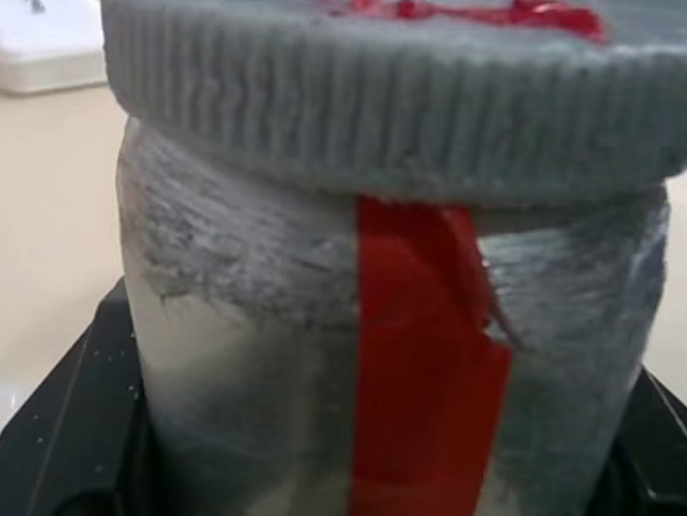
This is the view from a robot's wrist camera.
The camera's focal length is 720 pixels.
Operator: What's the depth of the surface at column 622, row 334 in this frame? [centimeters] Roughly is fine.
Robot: 6 centimeters
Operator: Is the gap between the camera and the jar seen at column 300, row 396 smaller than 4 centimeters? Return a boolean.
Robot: false
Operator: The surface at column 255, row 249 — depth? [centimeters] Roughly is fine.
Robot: 5 centimeters
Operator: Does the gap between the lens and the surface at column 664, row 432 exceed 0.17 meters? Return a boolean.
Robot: false
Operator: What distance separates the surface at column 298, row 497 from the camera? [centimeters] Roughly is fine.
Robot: 6 centimeters
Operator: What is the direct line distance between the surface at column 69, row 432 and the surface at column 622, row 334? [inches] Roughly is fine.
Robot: 2 inches
